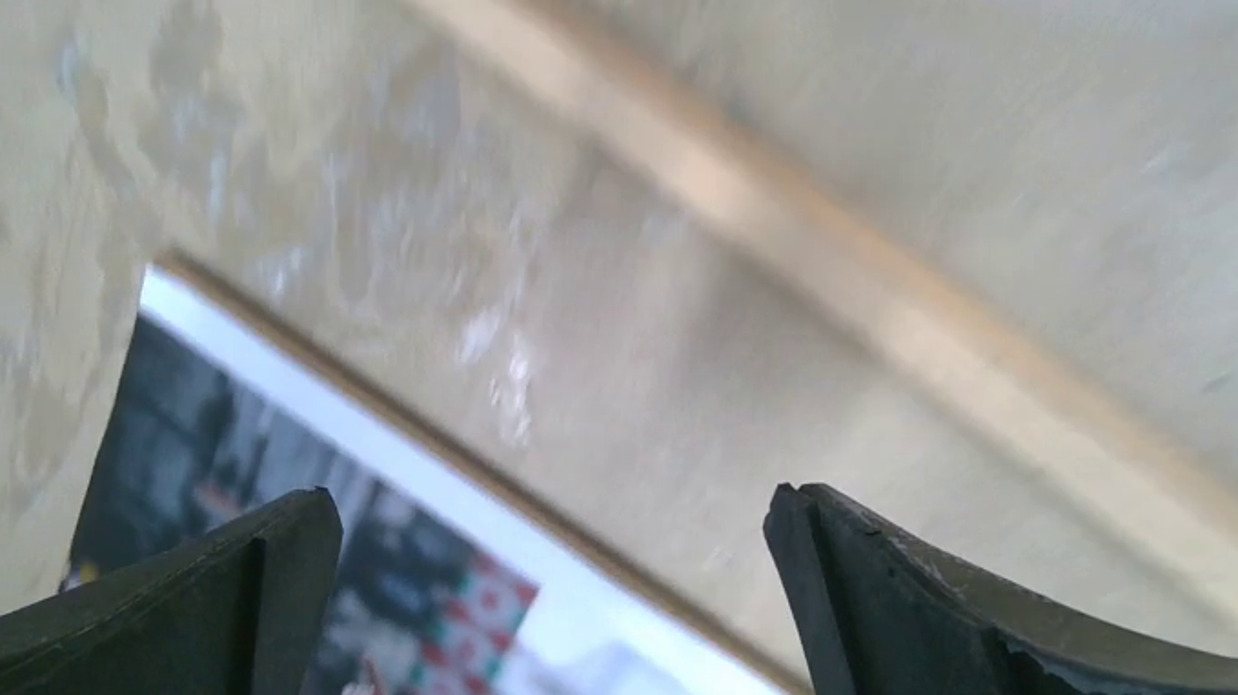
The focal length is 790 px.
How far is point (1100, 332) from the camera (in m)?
0.179
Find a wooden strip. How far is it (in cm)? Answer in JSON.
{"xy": [1218, 544], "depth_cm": 18.1}
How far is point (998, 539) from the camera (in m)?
0.197
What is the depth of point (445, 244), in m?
0.227
